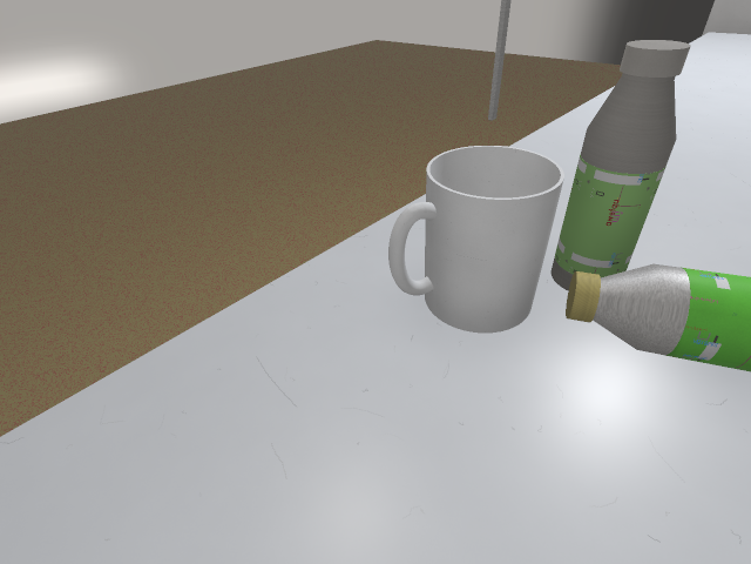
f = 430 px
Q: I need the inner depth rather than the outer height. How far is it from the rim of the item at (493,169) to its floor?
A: 9.0 centimetres
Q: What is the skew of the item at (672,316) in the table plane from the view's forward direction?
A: 69°
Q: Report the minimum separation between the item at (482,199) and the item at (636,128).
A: 2.3 centimetres
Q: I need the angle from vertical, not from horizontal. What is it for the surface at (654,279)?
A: 62°
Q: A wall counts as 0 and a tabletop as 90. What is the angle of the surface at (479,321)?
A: 1°
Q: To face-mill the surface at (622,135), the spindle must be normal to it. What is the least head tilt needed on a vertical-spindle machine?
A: 70°
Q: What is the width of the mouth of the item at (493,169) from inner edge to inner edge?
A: 7.4 centimetres
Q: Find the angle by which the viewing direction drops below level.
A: 37°
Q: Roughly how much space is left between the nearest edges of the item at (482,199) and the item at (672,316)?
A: 1.9 centimetres
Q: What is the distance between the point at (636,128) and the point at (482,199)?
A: 9.8 centimetres
